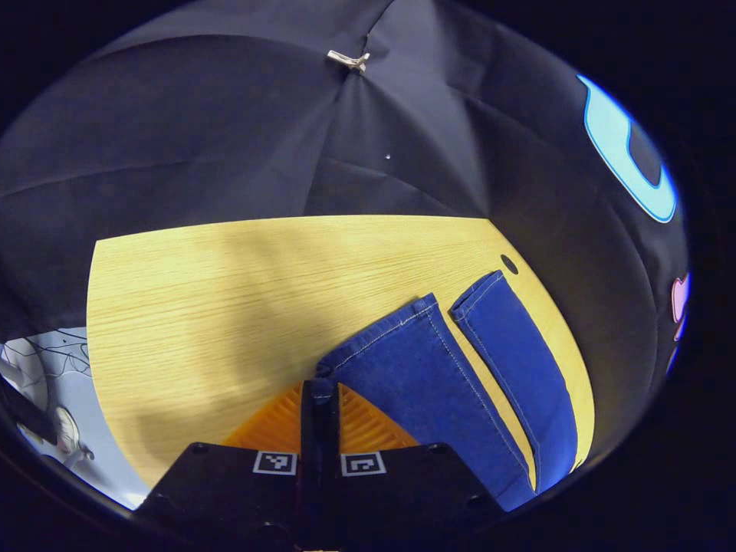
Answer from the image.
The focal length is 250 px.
### Tell me the distance from the camera to pixel (420, 218). (Unit: mm) Answer in JSON.
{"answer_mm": 385}

### Depth of pixel (512, 203) from the viewer (mm)? Answer in JSON.
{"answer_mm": 517}

### How far is pixel (282, 211) from me, looking through this camera (mm)? Answer in JSON.
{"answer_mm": 531}

### How distant is pixel (491, 330) from pixel (282, 211) (mm)? Answer in JSON.
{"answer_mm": 502}

### How far away does pixel (359, 185) sit from the point where this was shot (mm)? Answer in JSON.
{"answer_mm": 567}

### Depth to pixel (491, 330), please. (Unit: mm) Answer in JSON.
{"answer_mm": 270}

### For this image, is pixel (389, 247) less than 570 mm away from the camera? Answer in JSON.
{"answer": true}

